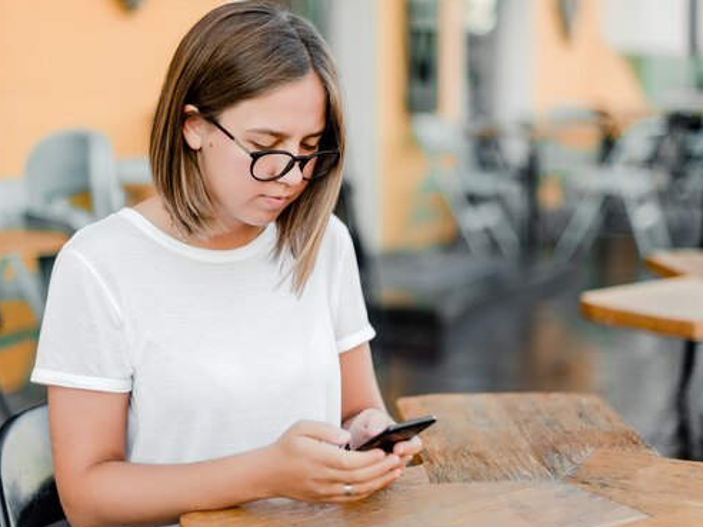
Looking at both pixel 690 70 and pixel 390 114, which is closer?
pixel 390 114

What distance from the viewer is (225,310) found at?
4.91ft

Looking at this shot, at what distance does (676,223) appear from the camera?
414 inches

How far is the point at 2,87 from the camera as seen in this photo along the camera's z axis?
14.8 feet

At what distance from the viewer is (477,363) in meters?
5.28

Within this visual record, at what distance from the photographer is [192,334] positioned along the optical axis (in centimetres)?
146

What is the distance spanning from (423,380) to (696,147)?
6457 mm

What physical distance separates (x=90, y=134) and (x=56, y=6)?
0.76m

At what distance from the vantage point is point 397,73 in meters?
8.07

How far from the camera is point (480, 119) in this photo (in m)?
10.3

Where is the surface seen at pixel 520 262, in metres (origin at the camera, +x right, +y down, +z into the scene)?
(1.13, -0.01, 7.62)

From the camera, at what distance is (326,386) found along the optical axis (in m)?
1.60

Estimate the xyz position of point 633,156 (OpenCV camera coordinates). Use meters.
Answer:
(2.08, -0.79, 8.40)

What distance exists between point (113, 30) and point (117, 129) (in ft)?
1.48

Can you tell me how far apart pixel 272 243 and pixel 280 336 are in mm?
137

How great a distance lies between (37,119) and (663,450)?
9.19ft

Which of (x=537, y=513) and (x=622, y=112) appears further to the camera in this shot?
(x=622, y=112)

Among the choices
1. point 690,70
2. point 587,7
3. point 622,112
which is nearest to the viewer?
point 622,112

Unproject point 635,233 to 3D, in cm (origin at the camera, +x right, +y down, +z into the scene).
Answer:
(227, -24, 914)

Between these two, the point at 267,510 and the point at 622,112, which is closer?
the point at 267,510

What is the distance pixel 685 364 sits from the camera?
4390 mm

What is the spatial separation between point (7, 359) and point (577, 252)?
17.1ft

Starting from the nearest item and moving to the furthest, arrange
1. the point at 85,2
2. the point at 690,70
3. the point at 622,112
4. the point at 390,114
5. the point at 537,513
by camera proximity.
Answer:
1. the point at 537,513
2. the point at 85,2
3. the point at 390,114
4. the point at 622,112
5. the point at 690,70
